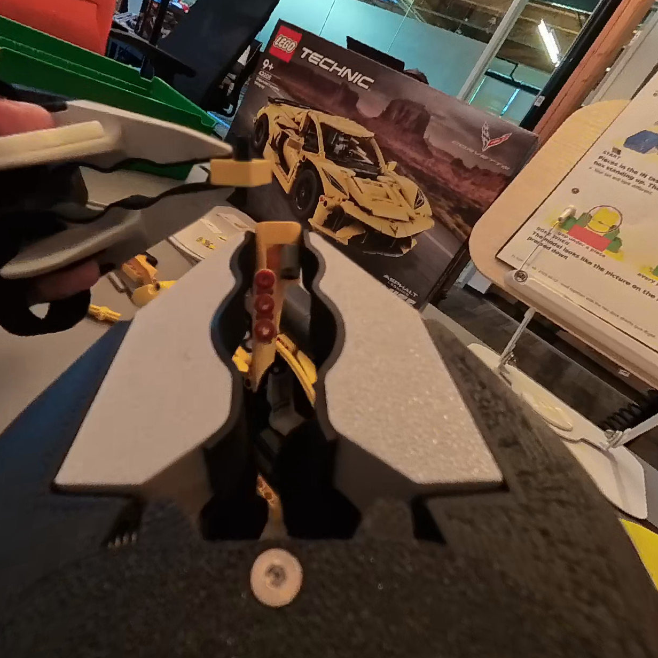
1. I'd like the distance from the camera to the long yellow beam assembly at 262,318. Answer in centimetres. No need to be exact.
13 centimetres.
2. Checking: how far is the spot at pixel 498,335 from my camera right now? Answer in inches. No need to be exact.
The depth is 132 inches.
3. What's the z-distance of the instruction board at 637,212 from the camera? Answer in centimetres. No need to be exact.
Somewhere near 44 centimetres.
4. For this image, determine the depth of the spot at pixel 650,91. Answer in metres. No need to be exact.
Approximately 0.46 metres.
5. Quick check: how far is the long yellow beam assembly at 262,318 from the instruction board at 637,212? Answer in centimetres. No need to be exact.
~46 centimetres
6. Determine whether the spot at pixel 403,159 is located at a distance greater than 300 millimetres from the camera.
yes
